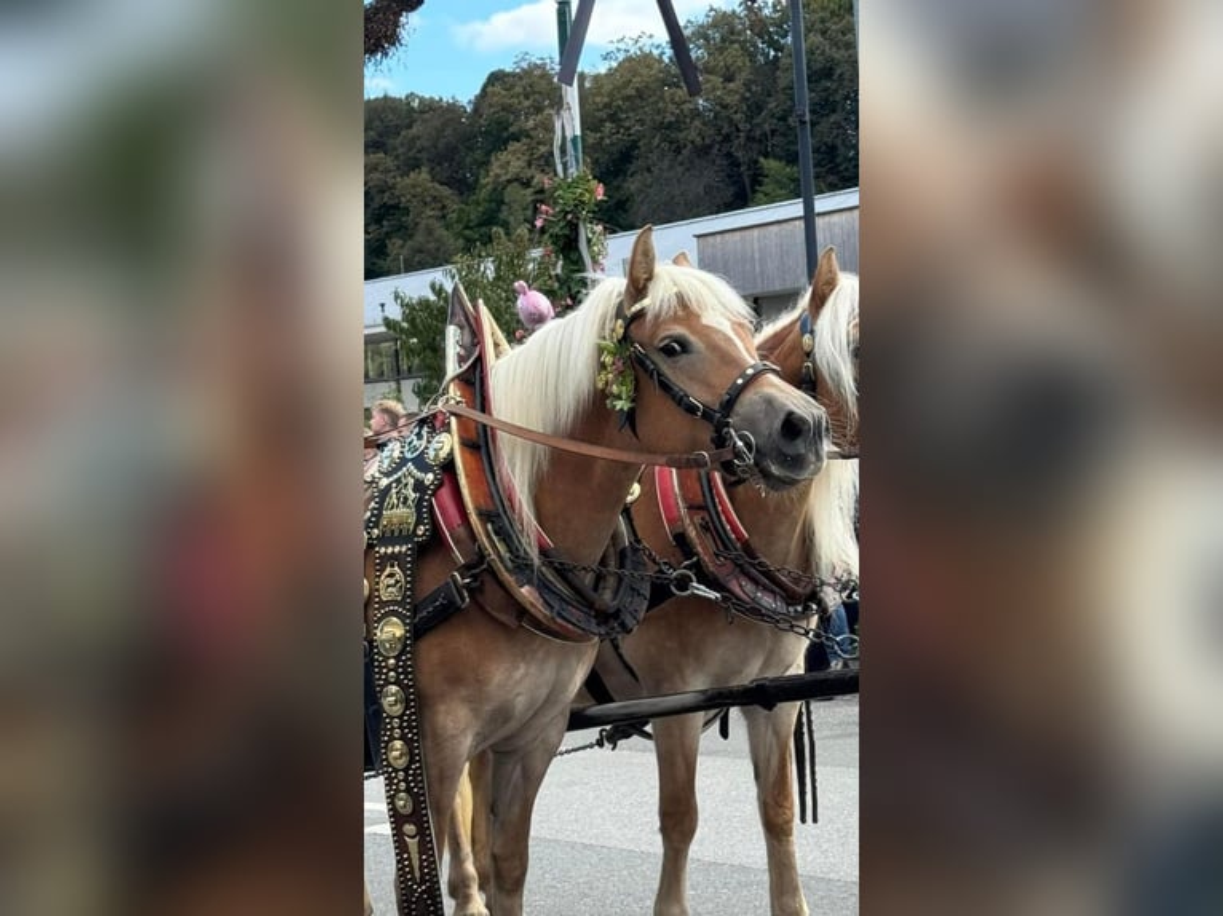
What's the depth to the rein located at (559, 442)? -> 4.50 m
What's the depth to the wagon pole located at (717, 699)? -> 4.85 m
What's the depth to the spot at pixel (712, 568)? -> 5.17 m
